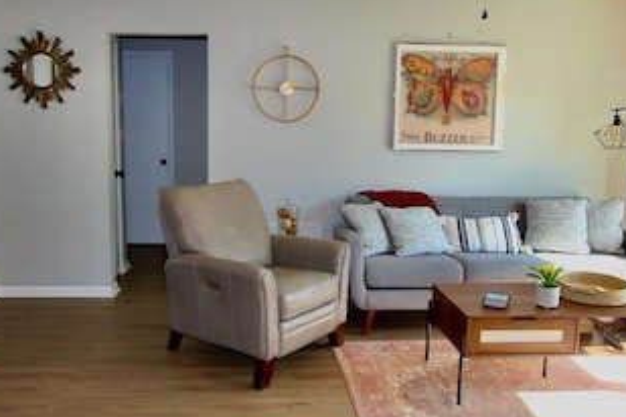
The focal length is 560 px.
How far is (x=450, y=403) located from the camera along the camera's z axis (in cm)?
276

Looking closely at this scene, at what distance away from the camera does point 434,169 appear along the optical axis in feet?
14.4

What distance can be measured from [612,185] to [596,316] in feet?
7.42

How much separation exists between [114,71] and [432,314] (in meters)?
2.86

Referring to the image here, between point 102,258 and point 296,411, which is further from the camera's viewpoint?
point 102,258

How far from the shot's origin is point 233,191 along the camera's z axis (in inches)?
139

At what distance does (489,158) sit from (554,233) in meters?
0.76

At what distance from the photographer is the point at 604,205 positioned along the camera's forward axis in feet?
13.4

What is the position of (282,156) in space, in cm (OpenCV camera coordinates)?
(-24, -40, 427)

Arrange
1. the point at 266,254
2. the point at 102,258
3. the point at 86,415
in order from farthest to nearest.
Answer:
the point at 102,258
the point at 266,254
the point at 86,415

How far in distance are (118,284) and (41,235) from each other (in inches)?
28.2

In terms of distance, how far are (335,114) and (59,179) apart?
210cm

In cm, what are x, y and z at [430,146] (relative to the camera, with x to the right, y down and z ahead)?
(89, -48, 433)

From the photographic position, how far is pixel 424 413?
8.71 feet

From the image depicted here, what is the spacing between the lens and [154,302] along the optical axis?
416 centimetres

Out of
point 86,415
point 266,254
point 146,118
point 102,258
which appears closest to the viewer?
point 86,415

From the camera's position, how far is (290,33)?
413 cm

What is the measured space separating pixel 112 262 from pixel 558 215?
3.29m

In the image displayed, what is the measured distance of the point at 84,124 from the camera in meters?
4.05

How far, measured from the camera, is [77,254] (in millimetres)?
4195

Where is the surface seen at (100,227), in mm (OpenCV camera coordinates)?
(-1599, 139, 4182)

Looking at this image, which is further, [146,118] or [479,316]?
[146,118]

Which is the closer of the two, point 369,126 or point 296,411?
point 296,411
